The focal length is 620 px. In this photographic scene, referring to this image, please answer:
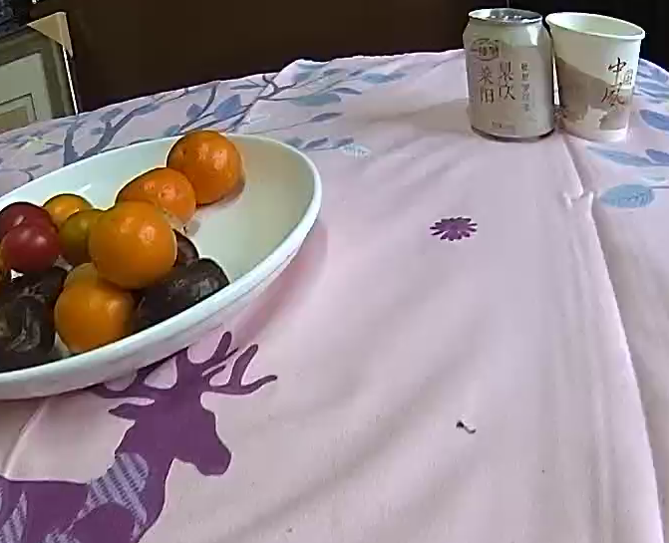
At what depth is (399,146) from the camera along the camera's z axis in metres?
0.44

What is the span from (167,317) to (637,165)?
31.6 centimetres

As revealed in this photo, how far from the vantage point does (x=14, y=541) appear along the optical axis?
18.8 centimetres

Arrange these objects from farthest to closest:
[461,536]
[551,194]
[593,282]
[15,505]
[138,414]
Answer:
1. [551,194]
2. [593,282]
3. [138,414]
4. [15,505]
5. [461,536]

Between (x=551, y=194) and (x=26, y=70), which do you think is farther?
(x=26, y=70)

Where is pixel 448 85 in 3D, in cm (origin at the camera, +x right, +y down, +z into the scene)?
(10.7, -17.2, 54.0)

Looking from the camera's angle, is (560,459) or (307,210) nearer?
(560,459)

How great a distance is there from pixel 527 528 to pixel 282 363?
12.2 centimetres

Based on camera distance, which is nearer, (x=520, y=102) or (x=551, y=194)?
(x=551, y=194)

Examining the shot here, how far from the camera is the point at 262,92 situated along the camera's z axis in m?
0.56

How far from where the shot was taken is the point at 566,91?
413mm

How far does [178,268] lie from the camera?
24.9 centimetres

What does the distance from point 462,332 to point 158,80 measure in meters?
1.09

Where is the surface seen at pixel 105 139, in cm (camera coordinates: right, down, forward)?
(-21.2, -13.4, 55.4)

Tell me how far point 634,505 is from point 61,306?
0.24m

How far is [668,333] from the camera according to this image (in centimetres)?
24.0

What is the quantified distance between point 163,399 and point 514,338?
0.493ft

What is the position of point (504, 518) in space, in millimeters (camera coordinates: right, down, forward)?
(58, 76, 182)

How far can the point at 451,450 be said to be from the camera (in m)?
0.21

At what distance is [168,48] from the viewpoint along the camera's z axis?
1156mm

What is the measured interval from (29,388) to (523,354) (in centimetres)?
20.1

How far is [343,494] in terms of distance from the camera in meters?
0.20

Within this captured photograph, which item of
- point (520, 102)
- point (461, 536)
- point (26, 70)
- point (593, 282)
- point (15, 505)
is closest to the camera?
point (461, 536)
